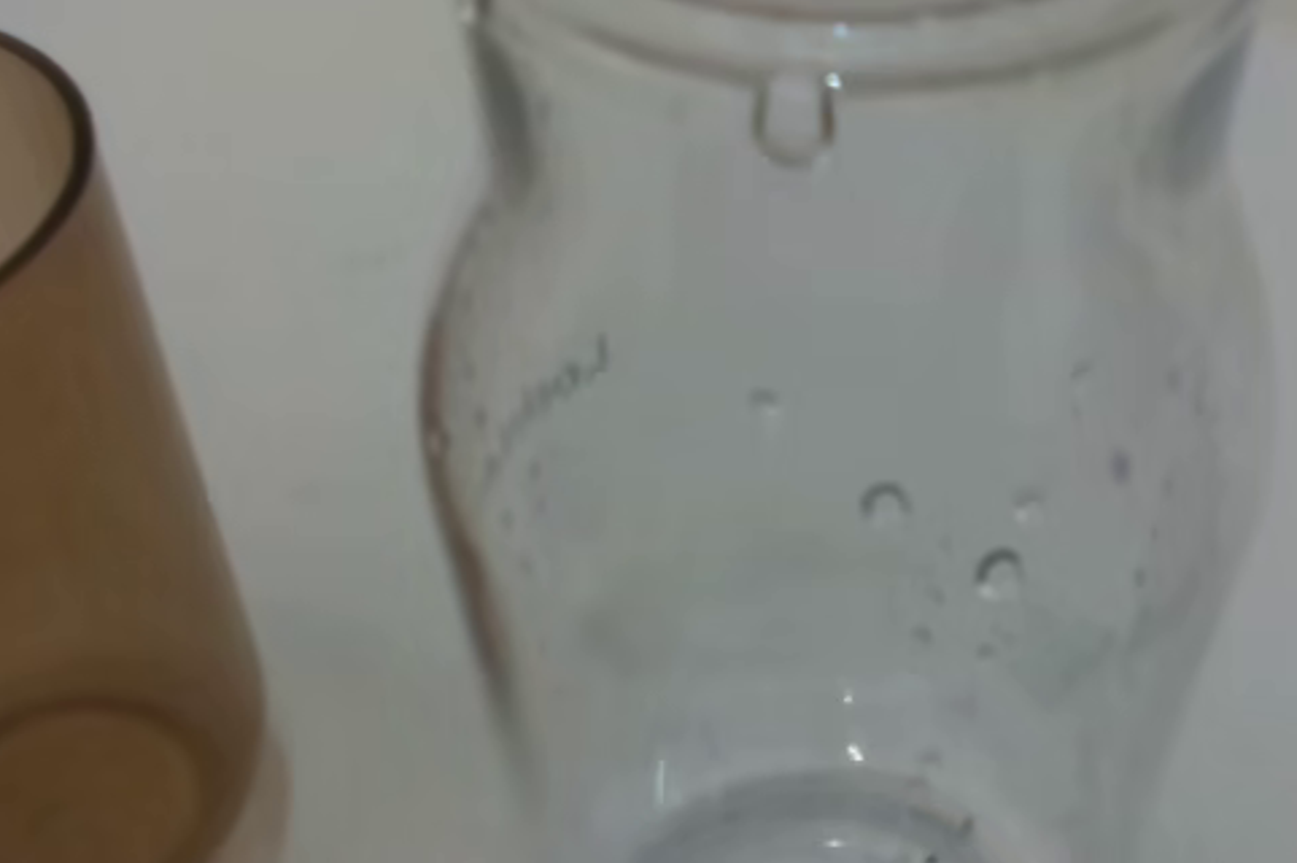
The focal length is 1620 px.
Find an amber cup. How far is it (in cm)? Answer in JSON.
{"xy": [25, 524], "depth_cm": 16.5}
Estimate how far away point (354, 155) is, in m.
0.333
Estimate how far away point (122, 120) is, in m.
0.344
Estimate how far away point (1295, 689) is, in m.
0.235
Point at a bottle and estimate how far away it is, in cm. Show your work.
Position in the image: (848, 662)
Edges: (473, 631), (1212, 631)
Apparent size = 1212 - 473 = 739 px
Real size ≈ 11.1 cm
Distance = focal length · real size / apparent size = 1620 · 11.1 / 739 = 24.3 cm
